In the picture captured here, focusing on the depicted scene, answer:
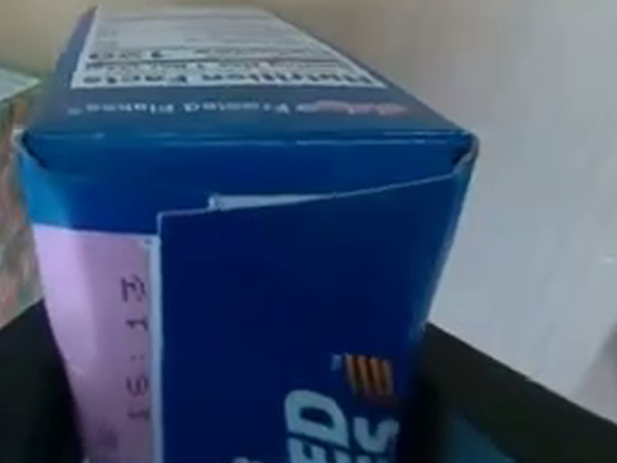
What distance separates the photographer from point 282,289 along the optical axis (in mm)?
67

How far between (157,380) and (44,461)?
0.046 feet

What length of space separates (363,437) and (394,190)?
0.02 meters

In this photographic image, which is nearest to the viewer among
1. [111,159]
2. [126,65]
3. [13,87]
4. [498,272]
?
[111,159]

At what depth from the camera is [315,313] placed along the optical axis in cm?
6.8

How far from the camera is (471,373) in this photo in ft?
0.27

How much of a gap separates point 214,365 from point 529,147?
0.14 meters

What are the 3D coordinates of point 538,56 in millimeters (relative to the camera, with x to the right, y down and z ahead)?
(49, -39, 181)

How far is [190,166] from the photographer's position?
61 millimetres

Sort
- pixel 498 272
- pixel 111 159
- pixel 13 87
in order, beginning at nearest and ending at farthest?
1. pixel 111 159
2. pixel 13 87
3. pixel 498 272

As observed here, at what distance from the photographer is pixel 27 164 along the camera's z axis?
0.201 ft

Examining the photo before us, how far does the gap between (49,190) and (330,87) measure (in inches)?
1.25

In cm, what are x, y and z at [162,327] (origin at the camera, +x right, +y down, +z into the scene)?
(-1.3, 0.8, 6.7)

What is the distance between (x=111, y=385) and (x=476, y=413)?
3.3cm

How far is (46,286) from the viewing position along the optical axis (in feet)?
0.22

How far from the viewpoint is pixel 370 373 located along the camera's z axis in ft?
0.23

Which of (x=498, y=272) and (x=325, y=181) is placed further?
(x=498, y=272)

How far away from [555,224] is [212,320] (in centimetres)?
14.2

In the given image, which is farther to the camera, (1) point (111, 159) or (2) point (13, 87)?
(2) point (13, 87)

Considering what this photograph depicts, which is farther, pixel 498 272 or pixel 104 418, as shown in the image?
pixel 498 272

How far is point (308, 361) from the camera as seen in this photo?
0.229ft

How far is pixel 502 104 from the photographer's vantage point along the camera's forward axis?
0.18 m

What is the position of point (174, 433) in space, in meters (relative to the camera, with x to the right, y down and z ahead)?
(-0.013, 0.019, 0.072)
